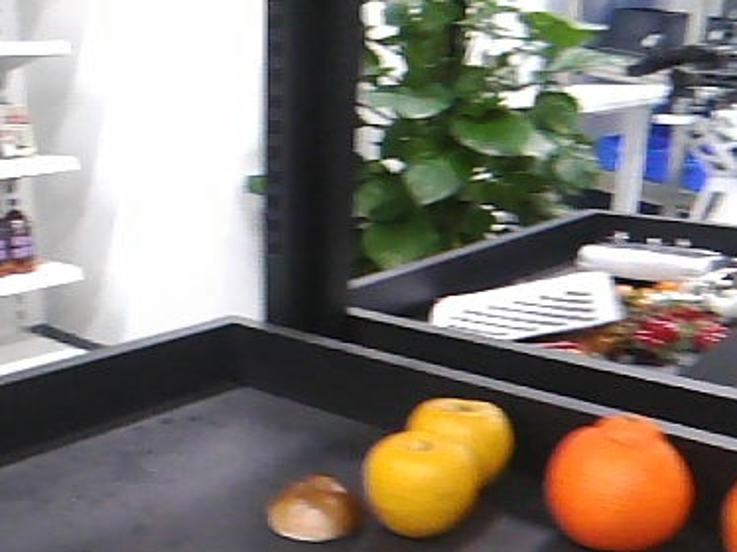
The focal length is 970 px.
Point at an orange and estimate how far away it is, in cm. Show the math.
Pixel: (619, 491)
Edge pixels: (554, 519), (681, 455)
Apparent size = √((681 - 554)² + (519 - 455)²) = 142 px
True size ≈ 9.9 cm
Depth = focal length · true size / apparent size = 970 · 9.9 / 142 = 67.6 cm
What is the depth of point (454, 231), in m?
2.455
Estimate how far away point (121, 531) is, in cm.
75.7
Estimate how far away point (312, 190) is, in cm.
100.5
